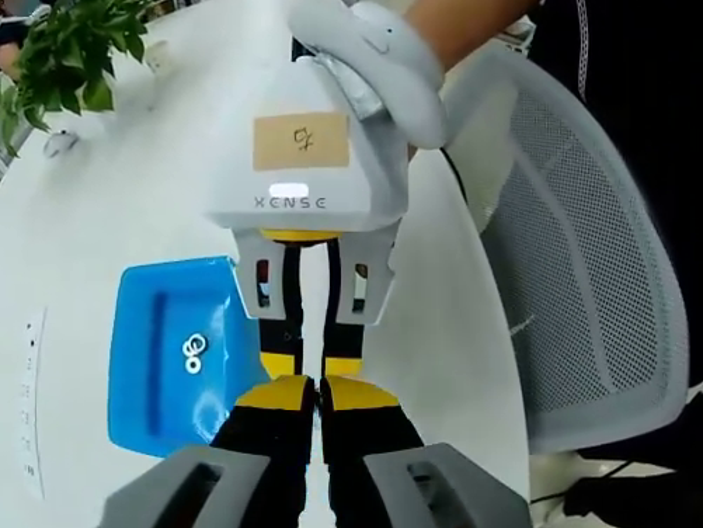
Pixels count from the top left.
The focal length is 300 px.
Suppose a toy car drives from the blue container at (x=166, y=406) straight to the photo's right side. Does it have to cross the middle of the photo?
yes
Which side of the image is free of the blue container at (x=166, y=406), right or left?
right
